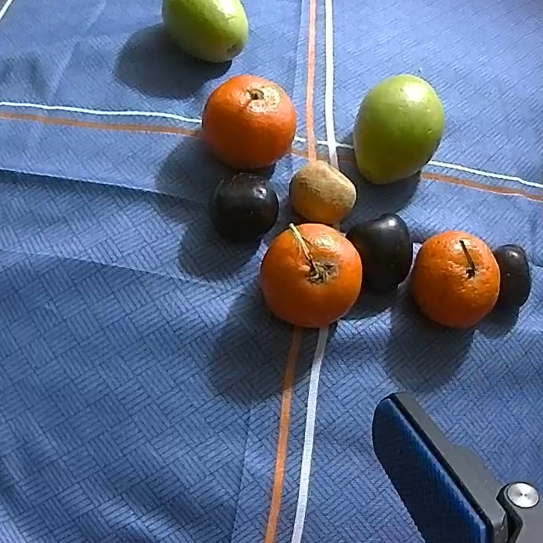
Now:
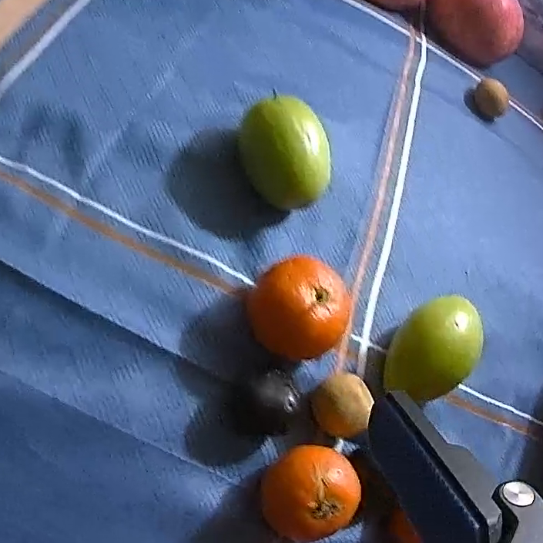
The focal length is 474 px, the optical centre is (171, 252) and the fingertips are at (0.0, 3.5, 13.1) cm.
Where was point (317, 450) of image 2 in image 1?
[298, 227]
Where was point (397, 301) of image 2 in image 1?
[352, 105]
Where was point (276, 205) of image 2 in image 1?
[212, 59]
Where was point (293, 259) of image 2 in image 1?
[229, 82]
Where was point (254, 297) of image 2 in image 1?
[204, 125]
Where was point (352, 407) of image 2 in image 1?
[323, 182]
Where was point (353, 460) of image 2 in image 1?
[347, 237]
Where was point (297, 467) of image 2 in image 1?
[281, 242]
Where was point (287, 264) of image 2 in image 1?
[222, 86]
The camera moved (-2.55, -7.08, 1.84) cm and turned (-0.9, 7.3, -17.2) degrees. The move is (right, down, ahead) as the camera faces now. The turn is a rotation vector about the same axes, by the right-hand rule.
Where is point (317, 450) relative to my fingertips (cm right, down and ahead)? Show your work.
In image 1: (298, 227)
Lens distortion: too large to triangulate
Estimated depth ≈ 15.0 cm
Right of the camera ≈ 5.1 cm
Down from the camera ≈ 6.9 cm
Offset = (right, down, depth) - fingertips = (5.1, 6.9, 15.0) - (0.0, 3.5, 13.1) = (5.1, 3.4, 1.9) cm
Would closing now pinch that exact spot? no
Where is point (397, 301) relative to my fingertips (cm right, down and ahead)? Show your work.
In image 1: (352, 105)
Lens distortion: too large to triangulate
Estimated depth ≈ 19.9 cm
Right of the camera ≈ 10.3 cm
Down from the camera ≈ 2.2 cm
Offset = (right, down, depth) - fingertips = (10.3, 2.2, 19.9) - (0.0, 3.5, 13.1) = (10.3, -1.3, 6.8) cm
Would closing now pinch that exact spot? no
